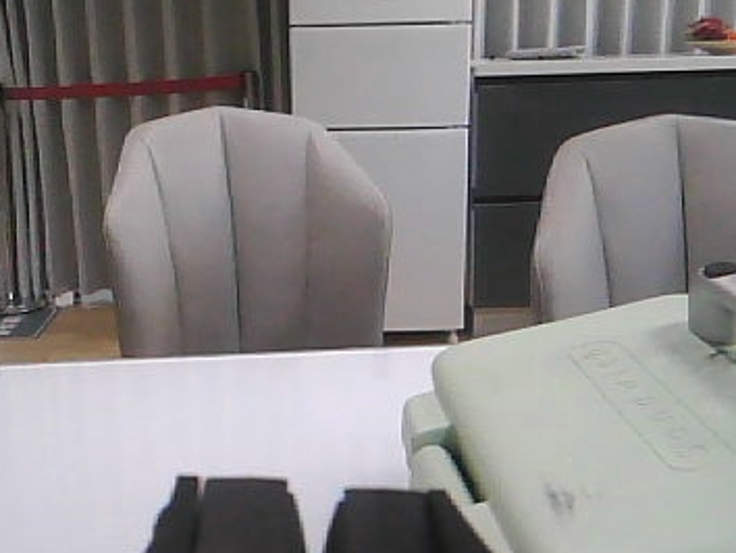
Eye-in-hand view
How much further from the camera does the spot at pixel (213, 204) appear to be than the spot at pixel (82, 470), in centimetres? 107.1
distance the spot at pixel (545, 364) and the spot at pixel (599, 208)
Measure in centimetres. 91.6
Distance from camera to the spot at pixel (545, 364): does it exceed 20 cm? Yep.
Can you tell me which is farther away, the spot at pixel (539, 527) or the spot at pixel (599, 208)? spot at pixel (599, 208)
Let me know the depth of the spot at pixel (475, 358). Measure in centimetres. 56.0
